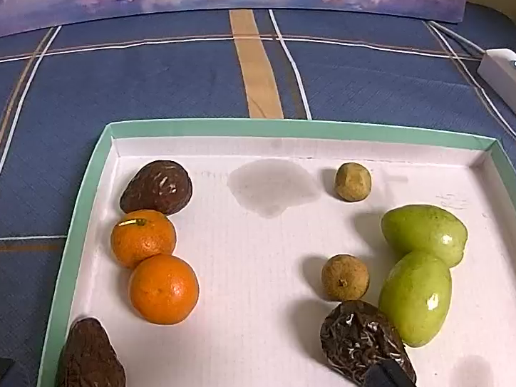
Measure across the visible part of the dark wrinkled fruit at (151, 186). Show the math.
True size ≈ 3.9 cm
Edge pixels: (127, 185), (192, 189)
Size in the image = sqrt((192 - 127)^2 + (189 - 185)^2) = 65 px
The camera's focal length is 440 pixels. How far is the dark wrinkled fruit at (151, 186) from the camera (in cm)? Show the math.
Depth = focal length * true size / size in the image = 440 * 3.9 / 65 = 26.4 cm
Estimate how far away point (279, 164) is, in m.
0.29
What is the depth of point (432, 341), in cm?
21.3
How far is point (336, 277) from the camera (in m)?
0.22
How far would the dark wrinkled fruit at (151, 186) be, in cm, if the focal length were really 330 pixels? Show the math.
Depth = focal length * true size / size in the image = 330 * 3.9 / 65 = 19.8 cm
